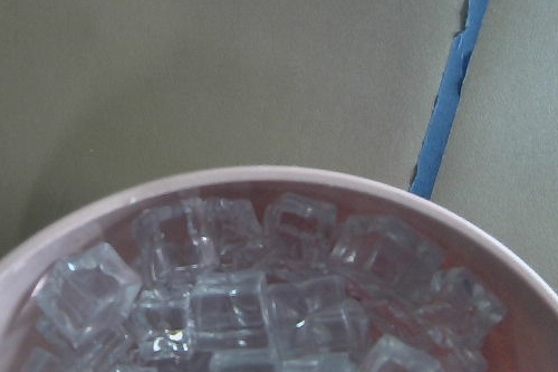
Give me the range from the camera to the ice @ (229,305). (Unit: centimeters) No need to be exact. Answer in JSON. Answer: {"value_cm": 17}
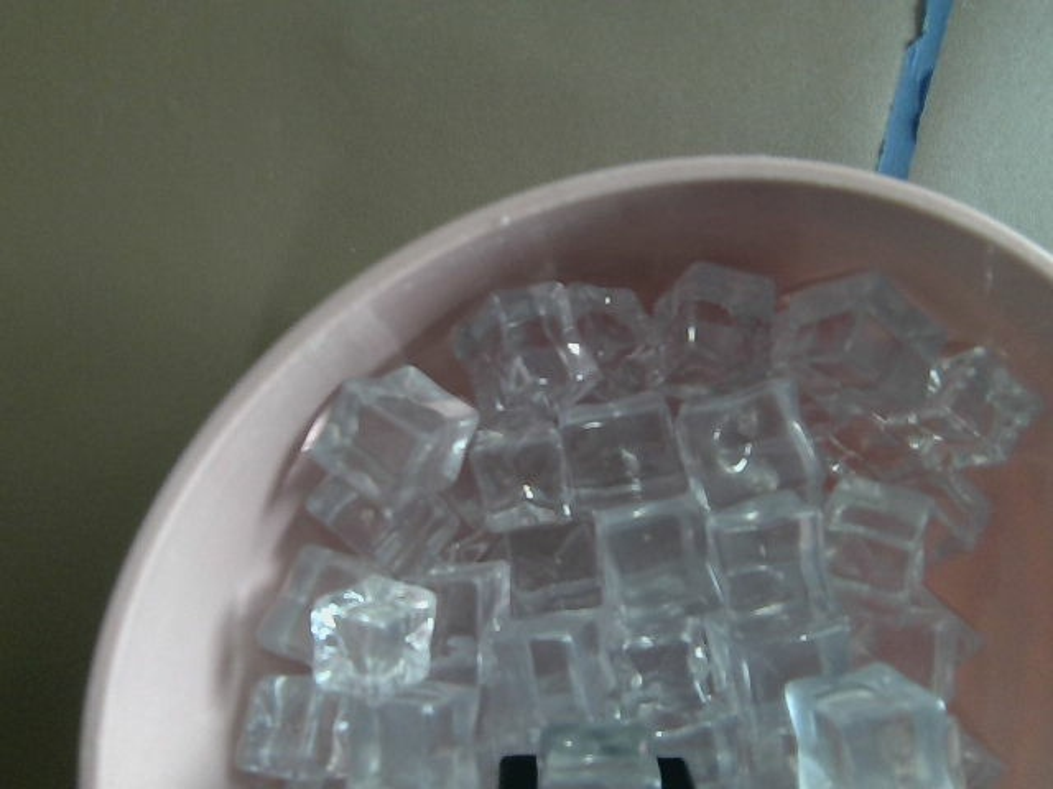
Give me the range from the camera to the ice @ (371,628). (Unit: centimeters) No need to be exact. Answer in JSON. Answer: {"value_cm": 15}
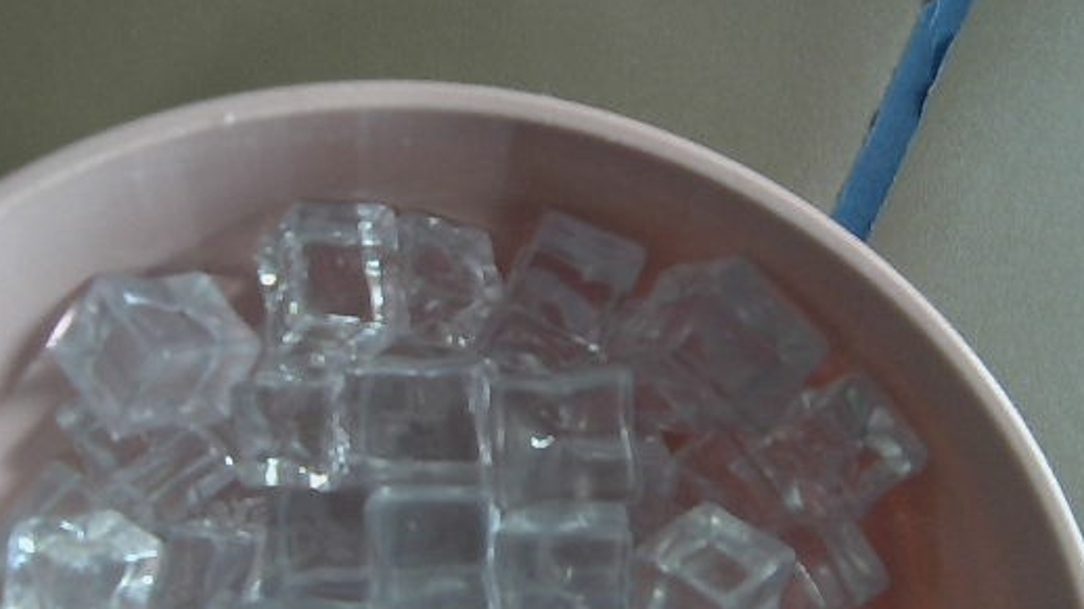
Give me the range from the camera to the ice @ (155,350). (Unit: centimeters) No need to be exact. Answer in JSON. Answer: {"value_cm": 16}
